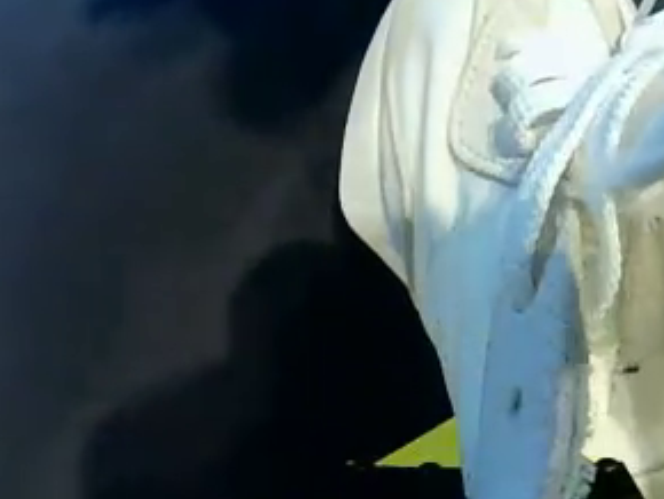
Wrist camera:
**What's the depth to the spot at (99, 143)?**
244 mm

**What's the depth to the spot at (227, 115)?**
241 mm

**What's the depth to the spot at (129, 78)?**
251 mm

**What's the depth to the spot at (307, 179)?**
232 mm

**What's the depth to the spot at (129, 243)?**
232 mm

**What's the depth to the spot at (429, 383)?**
210 mm

